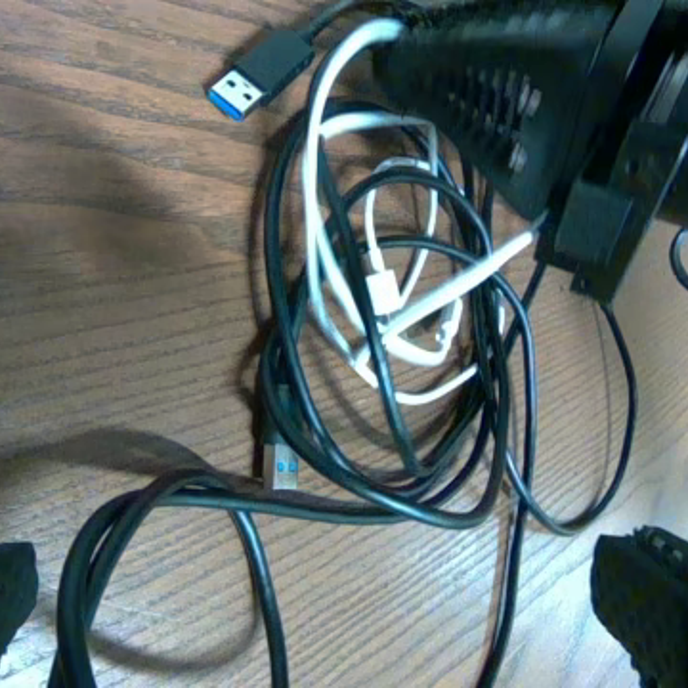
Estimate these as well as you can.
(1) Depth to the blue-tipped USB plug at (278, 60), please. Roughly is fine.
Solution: approximately 19 cm
